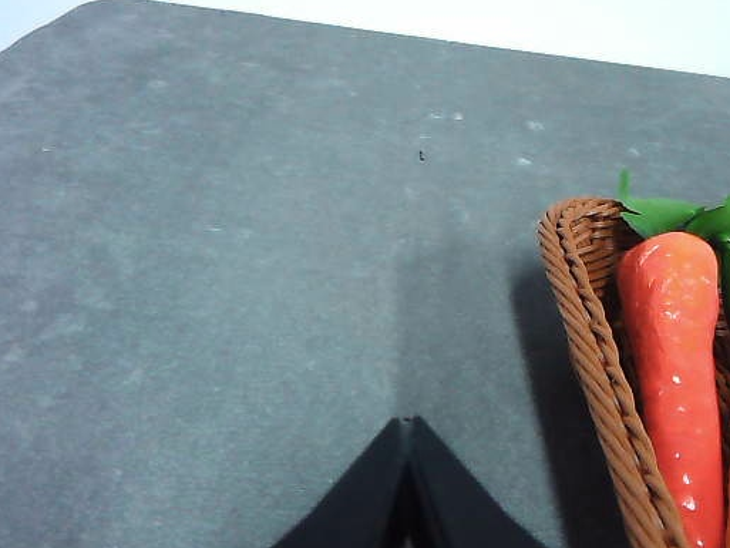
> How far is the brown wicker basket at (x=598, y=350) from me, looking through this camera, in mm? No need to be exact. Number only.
218
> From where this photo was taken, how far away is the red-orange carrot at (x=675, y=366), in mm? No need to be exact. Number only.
238
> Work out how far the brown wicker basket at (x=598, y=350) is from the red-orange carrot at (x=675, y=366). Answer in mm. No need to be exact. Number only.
42
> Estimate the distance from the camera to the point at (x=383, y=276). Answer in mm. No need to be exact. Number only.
354
